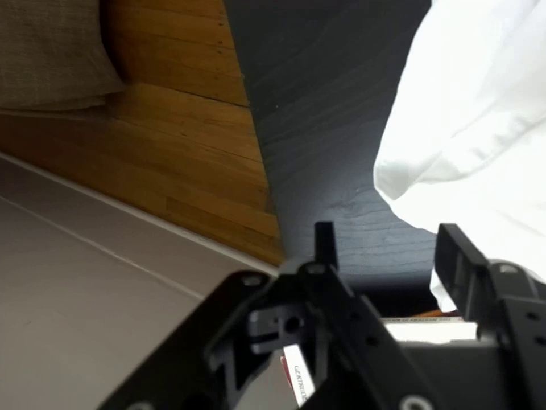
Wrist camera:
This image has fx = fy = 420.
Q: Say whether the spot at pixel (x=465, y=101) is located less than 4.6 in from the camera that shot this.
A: no
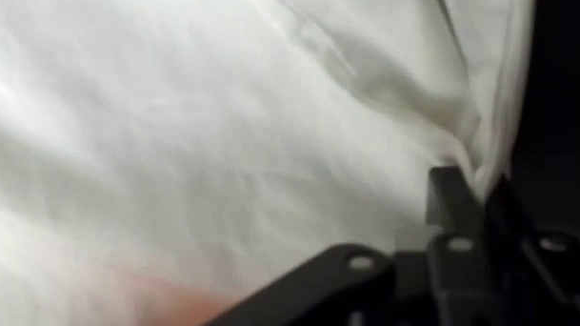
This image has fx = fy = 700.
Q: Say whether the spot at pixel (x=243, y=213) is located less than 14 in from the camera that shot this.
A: yes
